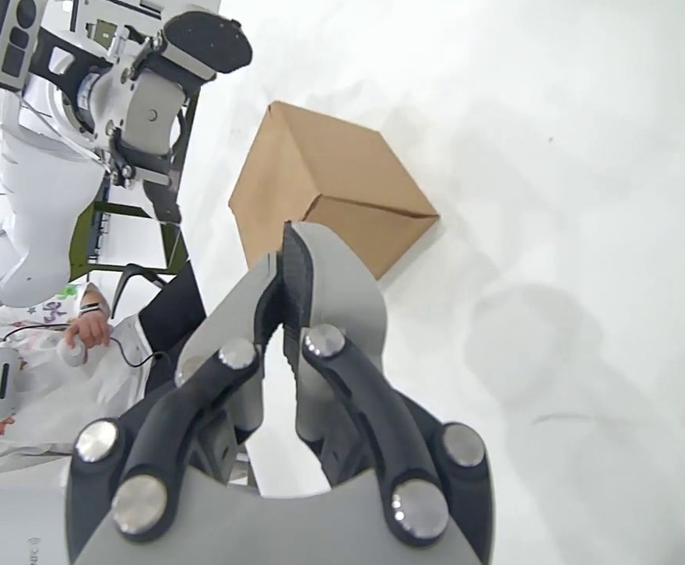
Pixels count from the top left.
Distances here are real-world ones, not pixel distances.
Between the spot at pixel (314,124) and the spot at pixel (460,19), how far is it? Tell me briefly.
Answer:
Just about 10 centimeters.
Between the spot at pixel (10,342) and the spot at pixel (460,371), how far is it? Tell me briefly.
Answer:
Just about 98 centimeters.
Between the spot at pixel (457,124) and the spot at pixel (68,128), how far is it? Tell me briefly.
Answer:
Just about 32 centimeters.
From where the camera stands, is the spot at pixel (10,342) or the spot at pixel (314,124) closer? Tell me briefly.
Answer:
The spot at pixel (314,124), it seems.
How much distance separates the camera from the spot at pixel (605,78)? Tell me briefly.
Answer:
14 centimeters, roughly.
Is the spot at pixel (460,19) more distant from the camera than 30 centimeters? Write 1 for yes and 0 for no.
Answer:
0
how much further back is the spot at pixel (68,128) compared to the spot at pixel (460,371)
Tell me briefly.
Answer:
Roughly 9 centimeters farther from the camera.
